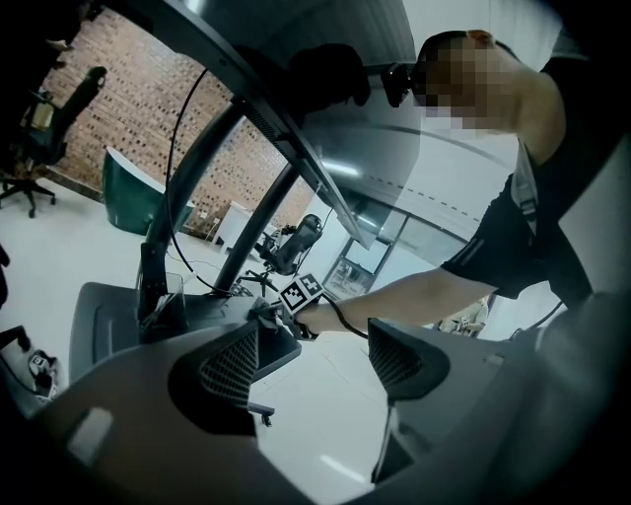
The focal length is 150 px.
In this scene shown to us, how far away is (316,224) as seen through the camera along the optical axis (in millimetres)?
1772

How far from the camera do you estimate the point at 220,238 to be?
94.87 inches

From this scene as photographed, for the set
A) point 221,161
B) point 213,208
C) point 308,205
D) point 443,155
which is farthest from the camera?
point 308,205

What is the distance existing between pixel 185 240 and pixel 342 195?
2400 mm

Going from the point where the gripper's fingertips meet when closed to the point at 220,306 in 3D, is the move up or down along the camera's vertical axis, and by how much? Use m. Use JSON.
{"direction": "down", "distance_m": 0.089}

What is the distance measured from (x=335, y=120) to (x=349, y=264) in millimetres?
3442

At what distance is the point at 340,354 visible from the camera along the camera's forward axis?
1.464 metres

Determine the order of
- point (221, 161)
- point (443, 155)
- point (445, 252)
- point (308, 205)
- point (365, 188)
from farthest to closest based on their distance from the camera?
point (308, 205) > point (445, 252) > point (221, 161) > point (443, 155) > point (365, 188)

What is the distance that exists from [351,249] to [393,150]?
3.221 meters

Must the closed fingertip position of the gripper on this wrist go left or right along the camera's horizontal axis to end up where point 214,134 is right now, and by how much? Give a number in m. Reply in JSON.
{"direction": "left", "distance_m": 0.189}

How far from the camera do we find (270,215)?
384mm

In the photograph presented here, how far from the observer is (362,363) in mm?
1467

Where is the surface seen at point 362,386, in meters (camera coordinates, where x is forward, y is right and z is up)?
(1.078, 0.428, -1.277)

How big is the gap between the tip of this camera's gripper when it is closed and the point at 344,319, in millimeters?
200

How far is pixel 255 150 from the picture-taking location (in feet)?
7.208

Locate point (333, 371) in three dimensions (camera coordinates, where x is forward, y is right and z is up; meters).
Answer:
(1.145, 0.157, -1.114)

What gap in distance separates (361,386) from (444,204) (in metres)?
3.412

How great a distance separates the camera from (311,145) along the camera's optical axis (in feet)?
0.697

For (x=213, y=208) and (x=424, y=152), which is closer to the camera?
(x=424, y=152)

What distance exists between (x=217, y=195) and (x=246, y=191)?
553 millimetres

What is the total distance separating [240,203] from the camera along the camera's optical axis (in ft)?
8.203

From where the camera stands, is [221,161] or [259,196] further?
[259,196]

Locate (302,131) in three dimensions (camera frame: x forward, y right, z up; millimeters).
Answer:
(188, -22, 177)

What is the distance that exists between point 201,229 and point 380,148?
108.50 inches

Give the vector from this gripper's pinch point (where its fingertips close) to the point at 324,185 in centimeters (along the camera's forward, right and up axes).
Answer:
(19.6, 1.0, 19.3)

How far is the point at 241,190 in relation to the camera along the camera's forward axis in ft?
7.856

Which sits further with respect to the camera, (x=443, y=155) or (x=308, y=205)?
(x=308, y=205)
